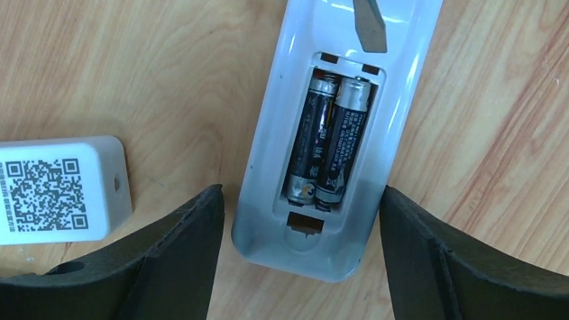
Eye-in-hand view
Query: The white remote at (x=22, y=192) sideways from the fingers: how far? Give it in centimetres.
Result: Left: 9.5 cm.
